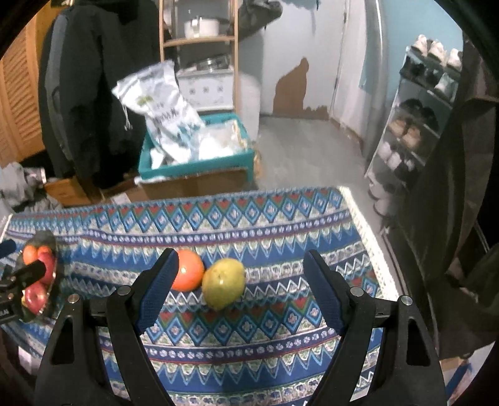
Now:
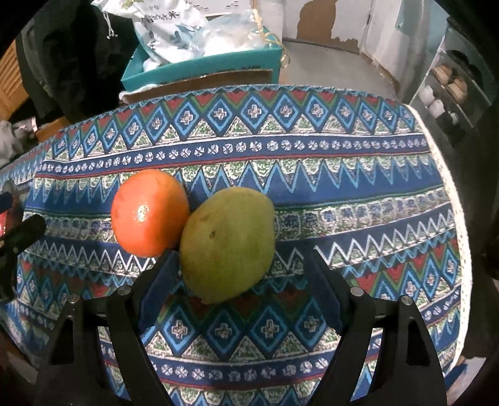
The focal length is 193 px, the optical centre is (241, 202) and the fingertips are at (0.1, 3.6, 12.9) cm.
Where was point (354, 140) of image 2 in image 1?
[293, 224]
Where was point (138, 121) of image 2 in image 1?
[165, 215]
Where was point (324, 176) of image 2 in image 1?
[273, 248]
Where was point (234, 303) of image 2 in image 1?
[227, 313]
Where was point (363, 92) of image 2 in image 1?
[303, 189]
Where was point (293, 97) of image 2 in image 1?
[256, 203]
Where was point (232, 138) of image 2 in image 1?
[222, 230]
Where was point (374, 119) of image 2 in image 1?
[309, 207]
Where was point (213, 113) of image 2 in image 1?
[211, 215]
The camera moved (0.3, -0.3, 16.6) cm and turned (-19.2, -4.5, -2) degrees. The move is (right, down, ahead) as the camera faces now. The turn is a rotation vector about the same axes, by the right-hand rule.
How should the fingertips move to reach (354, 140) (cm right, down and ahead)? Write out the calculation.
In image 1: (293, 224)
Lens distortion: too large to triangulate
Estimated depth ~ 18.2 cm
Right of the camera ~ 12.7 cm
Down from the camera ~ -6.9 cm
From the fingertips = (right, down, depth) - fingertips = (12.7, -6.9, 18.2) - (0.1, 3.6, 12.9) = (12.6, -10.5, 5.3) cm
Is that point where the fingertips would close? no
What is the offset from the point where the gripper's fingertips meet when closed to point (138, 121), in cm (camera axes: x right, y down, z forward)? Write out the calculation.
In image 1: (165, 215)
Lens distortion: too large to triangulate
Estimated depth ~ 19.4 cm
Right of the camera ~ -12.4 cm
Down from the camera ~ -9.8 cm
From the fingertips = (right, down, depth) - fingertips = (-12.4, -9.8, 19.4) - (0.1, 3.6, 12.9) = (-12.5, -13.4, 6.5) cm
Is that point where the fingertips would close? no
